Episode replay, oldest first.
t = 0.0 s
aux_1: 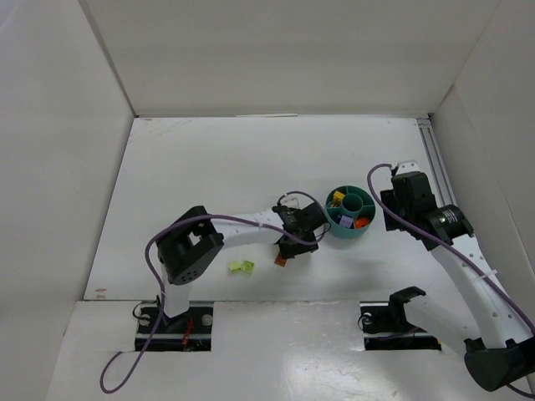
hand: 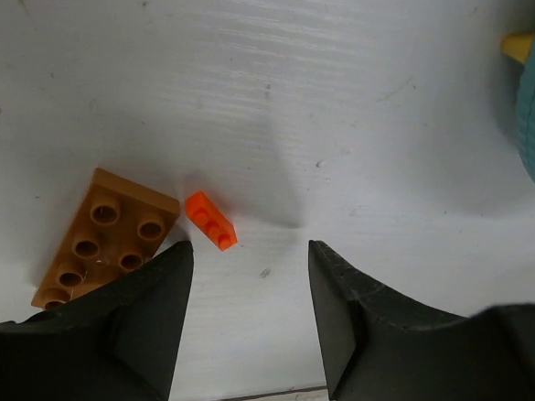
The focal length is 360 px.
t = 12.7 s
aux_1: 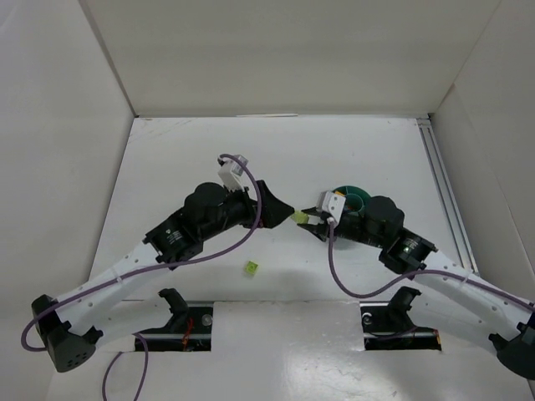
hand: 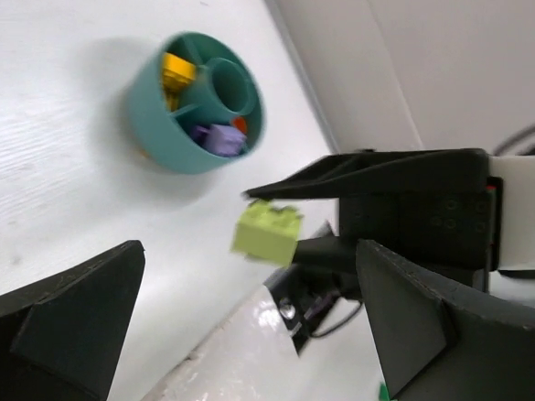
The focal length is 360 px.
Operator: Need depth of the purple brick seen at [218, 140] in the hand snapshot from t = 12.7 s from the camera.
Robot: 381 millimetres.
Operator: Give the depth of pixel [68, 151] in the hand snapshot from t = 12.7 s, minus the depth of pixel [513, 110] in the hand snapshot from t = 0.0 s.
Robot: 213 millimetres.
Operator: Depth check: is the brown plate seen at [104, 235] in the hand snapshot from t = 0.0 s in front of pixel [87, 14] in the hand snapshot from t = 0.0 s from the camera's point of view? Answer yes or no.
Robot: No.
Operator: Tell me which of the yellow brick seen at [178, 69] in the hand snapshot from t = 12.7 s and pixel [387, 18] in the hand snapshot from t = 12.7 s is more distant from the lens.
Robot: Pixel [387, 18] in the hand snapshot from t = 12.7 s.
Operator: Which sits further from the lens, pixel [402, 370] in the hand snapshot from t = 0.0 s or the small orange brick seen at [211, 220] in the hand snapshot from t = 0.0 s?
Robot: The small orange brick seen at [211, 220] in the hand snapshot from t = 0.0 s.
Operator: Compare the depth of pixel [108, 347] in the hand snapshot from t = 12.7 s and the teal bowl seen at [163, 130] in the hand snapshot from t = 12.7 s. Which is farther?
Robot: The teal bowl seen at [163, 130] in the hand snapshot from t = 12.7 s.
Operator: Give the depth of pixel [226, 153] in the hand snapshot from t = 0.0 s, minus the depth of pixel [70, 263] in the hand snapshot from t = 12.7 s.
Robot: -213 millimetres.
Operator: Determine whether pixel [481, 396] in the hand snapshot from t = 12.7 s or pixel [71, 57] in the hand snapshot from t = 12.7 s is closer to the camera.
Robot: Pixel [481, 396] in the hand snapshot from t = 12.7 s.
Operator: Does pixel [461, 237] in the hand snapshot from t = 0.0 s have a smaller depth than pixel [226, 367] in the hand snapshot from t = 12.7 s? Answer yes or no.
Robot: Yes.
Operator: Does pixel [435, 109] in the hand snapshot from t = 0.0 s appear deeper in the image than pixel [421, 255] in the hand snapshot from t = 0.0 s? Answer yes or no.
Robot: No.
